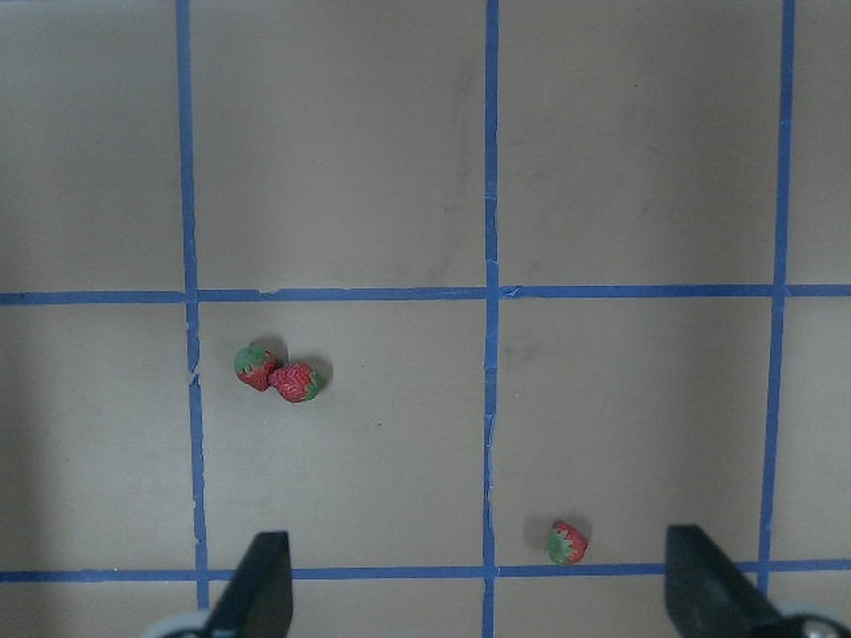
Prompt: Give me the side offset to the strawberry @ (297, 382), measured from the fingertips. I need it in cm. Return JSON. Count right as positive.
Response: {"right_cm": -11.6}

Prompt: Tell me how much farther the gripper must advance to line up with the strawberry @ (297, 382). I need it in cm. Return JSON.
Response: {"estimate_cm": 31.4}

